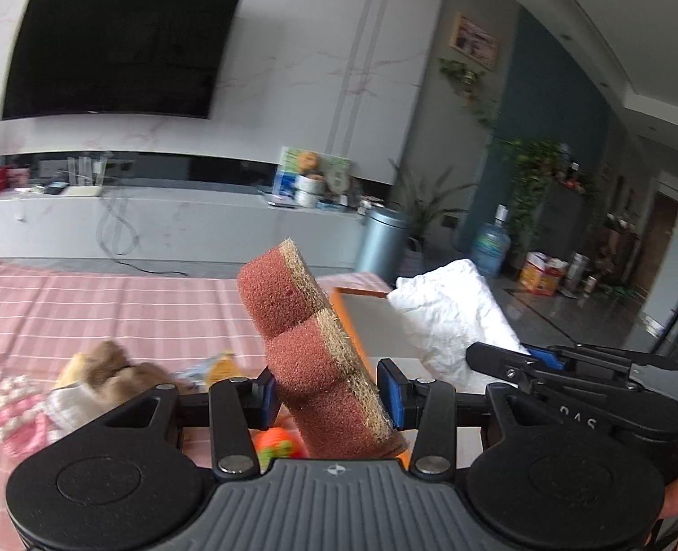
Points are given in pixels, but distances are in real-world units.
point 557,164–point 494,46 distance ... 1.12 m
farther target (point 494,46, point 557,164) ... point 557,164
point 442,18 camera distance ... 1.65 m
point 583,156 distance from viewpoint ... 2.80 m
